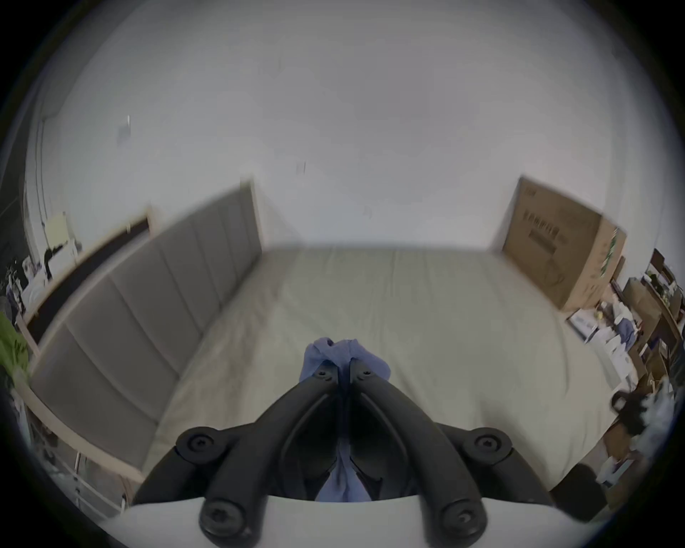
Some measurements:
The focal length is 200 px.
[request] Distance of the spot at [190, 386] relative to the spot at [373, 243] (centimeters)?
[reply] 102.3 centimeters
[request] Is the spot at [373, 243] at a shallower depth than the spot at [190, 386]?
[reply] No
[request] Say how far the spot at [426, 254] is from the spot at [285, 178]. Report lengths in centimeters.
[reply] 81.0 centimeters
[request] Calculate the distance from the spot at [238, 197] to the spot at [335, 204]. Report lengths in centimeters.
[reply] 47.5 centimeters
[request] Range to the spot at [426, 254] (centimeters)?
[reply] 98.1 centimeters
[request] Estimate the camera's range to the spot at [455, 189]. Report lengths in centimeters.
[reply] 90.7 centimeters
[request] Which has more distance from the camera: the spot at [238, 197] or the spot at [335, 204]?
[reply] The spot at [335, 204]
